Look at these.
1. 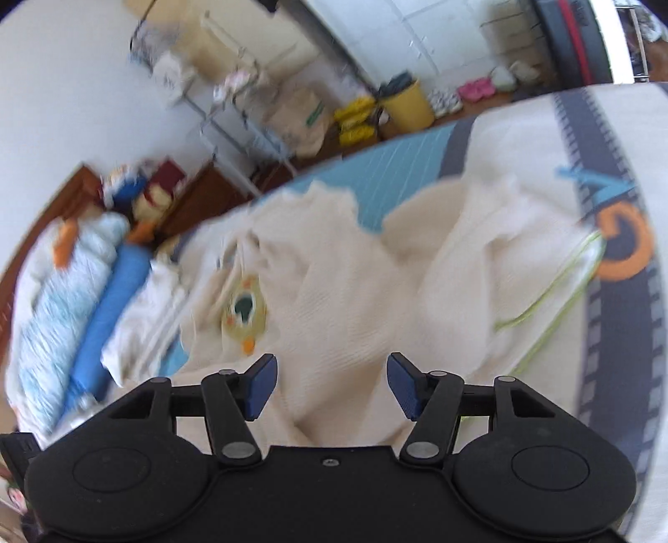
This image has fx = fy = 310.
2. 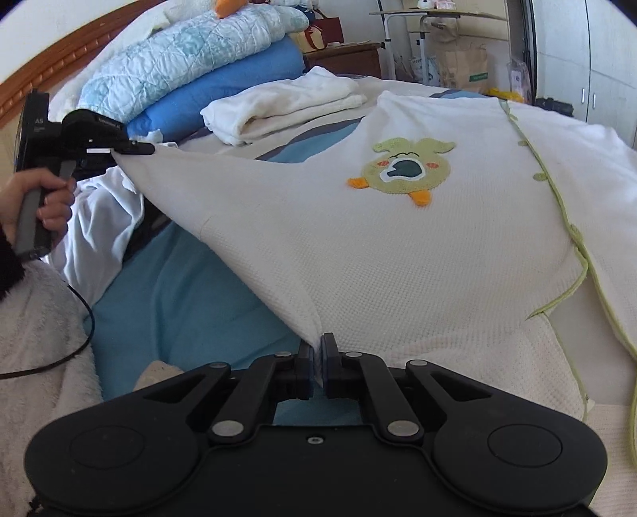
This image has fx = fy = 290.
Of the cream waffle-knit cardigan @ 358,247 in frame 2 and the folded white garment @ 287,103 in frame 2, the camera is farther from the folded white garment.
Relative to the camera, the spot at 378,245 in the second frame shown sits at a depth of 0.198 m.
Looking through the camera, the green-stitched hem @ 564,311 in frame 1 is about 0.159 m away.
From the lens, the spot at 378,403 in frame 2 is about 0.067 m away.
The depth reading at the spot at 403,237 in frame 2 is 0.200 m.
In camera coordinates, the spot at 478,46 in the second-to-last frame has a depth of 1.050 m.
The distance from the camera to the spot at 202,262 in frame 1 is 0.734 m.
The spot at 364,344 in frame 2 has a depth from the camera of 0.152 m.
